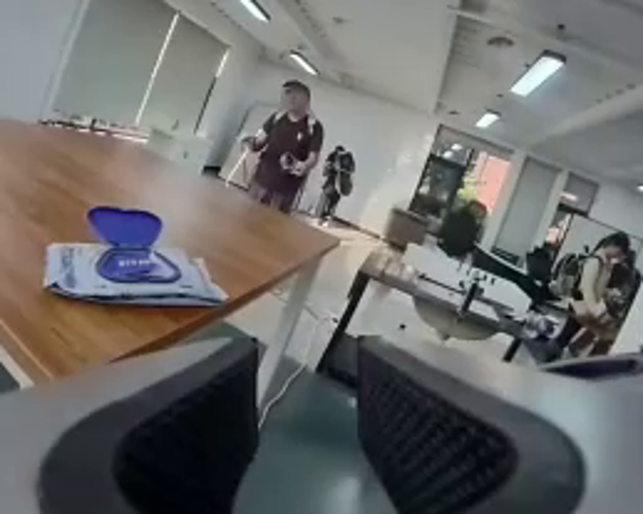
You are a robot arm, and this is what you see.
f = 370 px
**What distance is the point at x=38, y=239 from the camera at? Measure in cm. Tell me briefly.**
44.3 centimetres or so.

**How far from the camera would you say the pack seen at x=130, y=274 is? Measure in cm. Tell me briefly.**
It's roughly 43.8 centimetres from the lens.

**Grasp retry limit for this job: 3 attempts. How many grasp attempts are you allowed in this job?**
3 attempts

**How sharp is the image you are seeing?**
It is rather soft and low in detail, with the people in the background looking blurry.

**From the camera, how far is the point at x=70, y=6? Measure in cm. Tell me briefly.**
307.9 centimetres, roughly.

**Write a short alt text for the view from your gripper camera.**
A tilted view over gripper fingers of a room with people, a wooden table and a soft pack on it.

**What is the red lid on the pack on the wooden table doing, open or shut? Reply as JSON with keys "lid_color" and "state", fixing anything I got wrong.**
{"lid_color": "blue", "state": "open"}

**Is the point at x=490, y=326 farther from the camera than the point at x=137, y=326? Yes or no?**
yes

